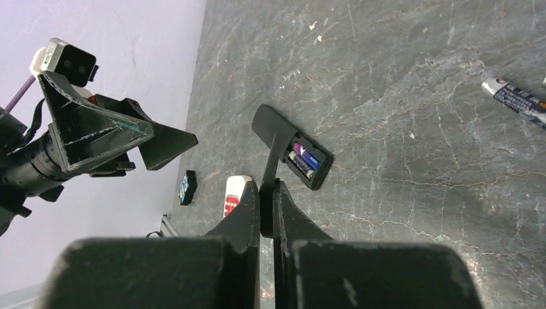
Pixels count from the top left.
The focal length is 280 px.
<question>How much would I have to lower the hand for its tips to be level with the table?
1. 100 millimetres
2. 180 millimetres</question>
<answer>1</answer>
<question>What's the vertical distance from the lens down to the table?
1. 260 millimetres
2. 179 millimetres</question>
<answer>2</answer>
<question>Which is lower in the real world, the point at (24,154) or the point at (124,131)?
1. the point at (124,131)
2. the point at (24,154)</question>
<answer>1</answer>
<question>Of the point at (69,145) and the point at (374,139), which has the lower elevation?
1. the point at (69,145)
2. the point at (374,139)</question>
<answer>2</answer>
